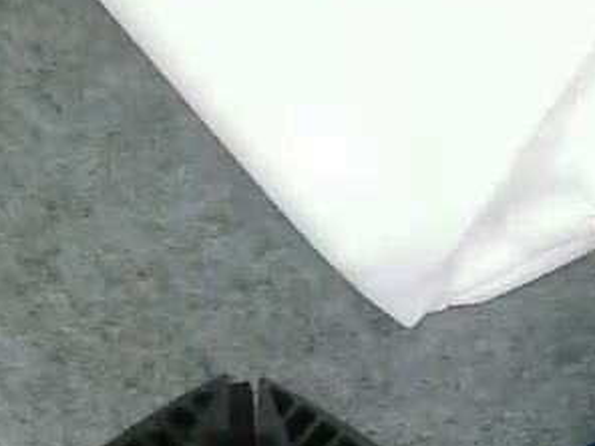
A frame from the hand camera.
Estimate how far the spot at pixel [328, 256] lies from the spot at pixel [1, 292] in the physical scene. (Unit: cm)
7.6
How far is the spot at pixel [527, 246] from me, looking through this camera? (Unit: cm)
19.3
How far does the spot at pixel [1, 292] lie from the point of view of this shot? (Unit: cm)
20.9
